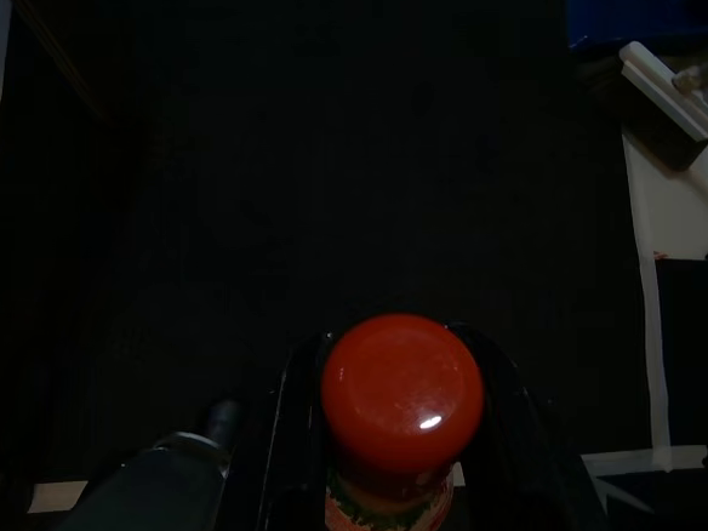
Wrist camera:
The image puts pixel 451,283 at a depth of 0.651 m.
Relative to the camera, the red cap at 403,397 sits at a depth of 0.071 m.
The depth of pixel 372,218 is 0.662 m.
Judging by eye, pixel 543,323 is 0.650 m from the camera.
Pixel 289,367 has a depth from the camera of 0.085 m.
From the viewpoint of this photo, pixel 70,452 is 0.585 m away.
